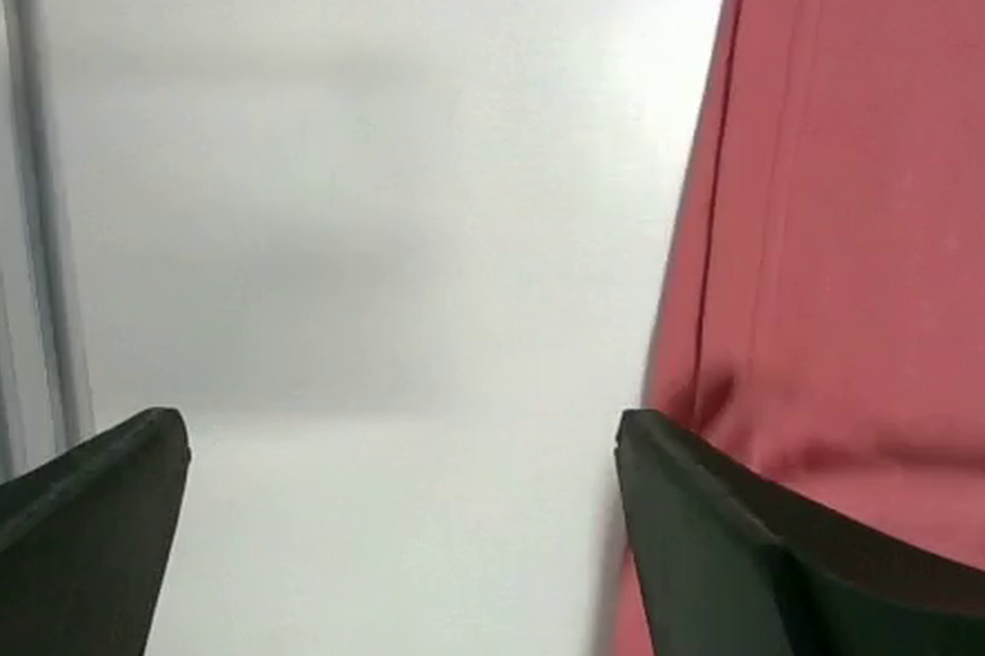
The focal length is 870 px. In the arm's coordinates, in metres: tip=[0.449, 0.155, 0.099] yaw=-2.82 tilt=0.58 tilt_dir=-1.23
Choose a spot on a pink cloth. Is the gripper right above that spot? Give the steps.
Pink cloth: pixel (899, 323)
Where the gripper would land: (409, 290)
Gap right in the image ≈ 0.132 m
Gap up in the image ≈ -0.006 m
Image right, in the arm's axes = (cos(yaw), sin(yaw)) = (cos(-2.82), sin(-2.82)) = (-0.949, -0.316)
Image up, in the arm's axes = (-sin(yaw), cos(yaw)) = (0.316, -0.949)
Move = gap right * image right + gap up * image up = 0.132 * (-0.949, -0.316) + (-0.006) * (0.316, -0.949) = (-0.127, -0.036) m
Target = tip + move = (0.449, 0.155) + (-0.127, -0.036) = (0.322, 0.119) m
Length of the move = sqrt((-0.127)^2 + (-0.036)^2) = 0.132 m
Lined up (within 0.02 m)? 0.132 >= 0.02, so no
